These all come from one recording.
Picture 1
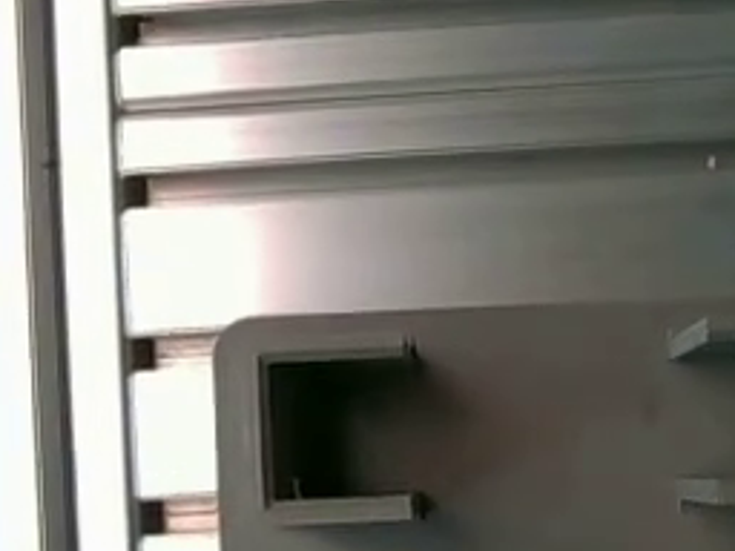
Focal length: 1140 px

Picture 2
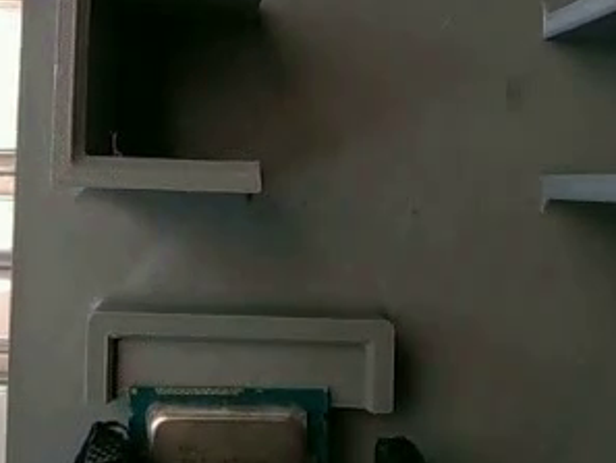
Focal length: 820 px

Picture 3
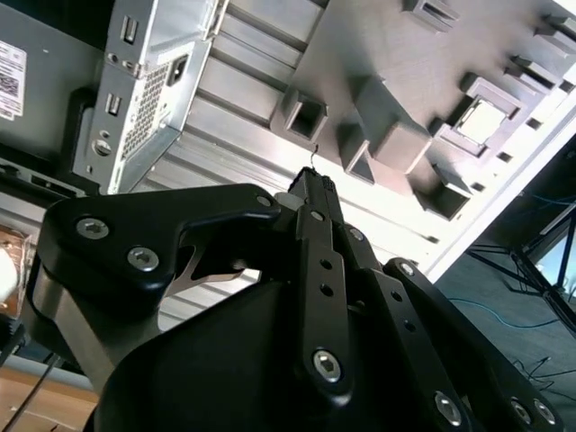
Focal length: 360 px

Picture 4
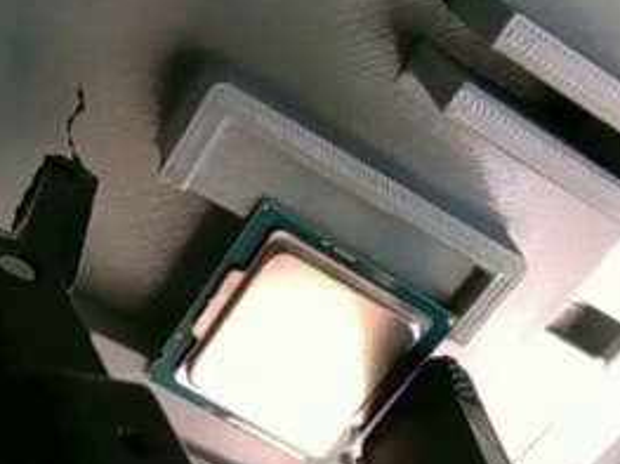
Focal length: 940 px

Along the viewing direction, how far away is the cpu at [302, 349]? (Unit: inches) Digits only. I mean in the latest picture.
6.0
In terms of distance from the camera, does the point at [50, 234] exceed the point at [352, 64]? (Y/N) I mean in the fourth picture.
N
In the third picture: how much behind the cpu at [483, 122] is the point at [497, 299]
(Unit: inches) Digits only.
51.3
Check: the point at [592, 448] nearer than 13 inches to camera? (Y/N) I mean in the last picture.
Y
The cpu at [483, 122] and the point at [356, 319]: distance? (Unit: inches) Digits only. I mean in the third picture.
12.4
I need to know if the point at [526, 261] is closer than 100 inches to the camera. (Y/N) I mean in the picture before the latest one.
Y
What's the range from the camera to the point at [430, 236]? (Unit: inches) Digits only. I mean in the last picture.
5.9
